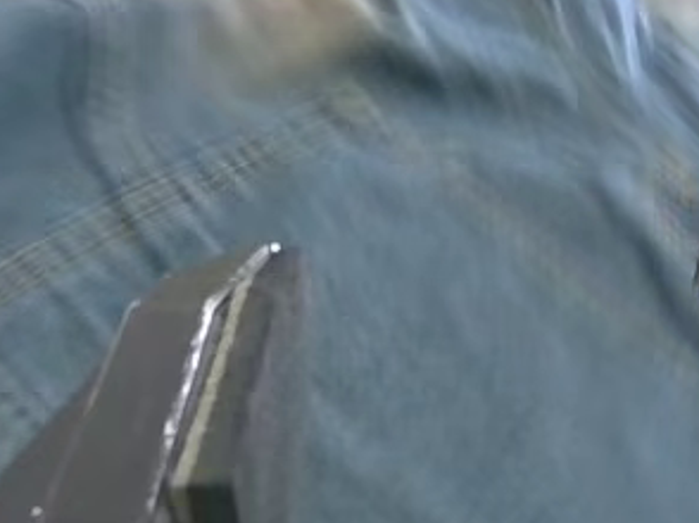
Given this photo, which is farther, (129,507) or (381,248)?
(381,248)

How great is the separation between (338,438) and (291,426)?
0.421ft

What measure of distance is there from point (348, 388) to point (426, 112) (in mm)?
121

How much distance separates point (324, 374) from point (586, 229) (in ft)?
0.395

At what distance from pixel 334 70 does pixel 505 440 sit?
135 millimetres

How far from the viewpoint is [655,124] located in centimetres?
36.8

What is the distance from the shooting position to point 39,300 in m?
0.206

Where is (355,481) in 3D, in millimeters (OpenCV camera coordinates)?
(1, 47, 202)

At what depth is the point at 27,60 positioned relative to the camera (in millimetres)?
247

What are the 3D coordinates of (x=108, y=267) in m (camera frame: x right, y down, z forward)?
(-0.055, 0.001, 0.220)

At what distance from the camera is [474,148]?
0.306m

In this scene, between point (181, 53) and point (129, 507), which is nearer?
point (129, 507)

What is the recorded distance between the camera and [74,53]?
0.256 m

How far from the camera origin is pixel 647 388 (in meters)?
0.260

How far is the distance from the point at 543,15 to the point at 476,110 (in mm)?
81

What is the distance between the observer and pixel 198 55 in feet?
0.915

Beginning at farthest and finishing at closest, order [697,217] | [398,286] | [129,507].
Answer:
[697,217]
[398,286]
[129,507]

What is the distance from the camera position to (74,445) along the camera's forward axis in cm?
6.4

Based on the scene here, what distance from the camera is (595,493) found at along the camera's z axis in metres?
0.226

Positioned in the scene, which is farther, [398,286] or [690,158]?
[690,158]

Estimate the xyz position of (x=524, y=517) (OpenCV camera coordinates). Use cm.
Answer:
(4.0, 5.9, 21.2)

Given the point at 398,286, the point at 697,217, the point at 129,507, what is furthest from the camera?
the point at 697,217

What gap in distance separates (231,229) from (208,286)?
16.6 cm
